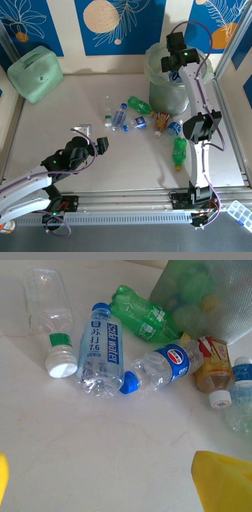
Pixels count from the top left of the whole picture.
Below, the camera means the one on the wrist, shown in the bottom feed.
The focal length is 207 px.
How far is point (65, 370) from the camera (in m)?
0.268
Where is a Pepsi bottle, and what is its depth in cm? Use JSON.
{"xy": [164, 367], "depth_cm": 29.3}
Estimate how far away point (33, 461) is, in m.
0.219
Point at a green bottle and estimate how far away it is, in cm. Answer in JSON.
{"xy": [143, 312], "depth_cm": 35.1}
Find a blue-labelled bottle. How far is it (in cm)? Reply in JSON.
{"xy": [246, 396], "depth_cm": 33.4}
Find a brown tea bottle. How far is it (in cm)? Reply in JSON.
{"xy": [214, 365], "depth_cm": 33.9}
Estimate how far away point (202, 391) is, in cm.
36.9
